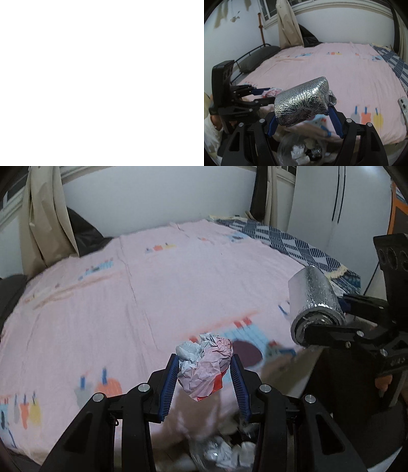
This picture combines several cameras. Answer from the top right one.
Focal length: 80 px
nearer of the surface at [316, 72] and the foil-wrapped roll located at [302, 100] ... foil-wrapped roll located at [302, 100]
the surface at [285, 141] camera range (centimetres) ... 35.2
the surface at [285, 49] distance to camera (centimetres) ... 100.6
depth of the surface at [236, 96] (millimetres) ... 147
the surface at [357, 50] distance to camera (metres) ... 0.484
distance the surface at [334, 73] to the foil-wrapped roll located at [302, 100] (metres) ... 0.288
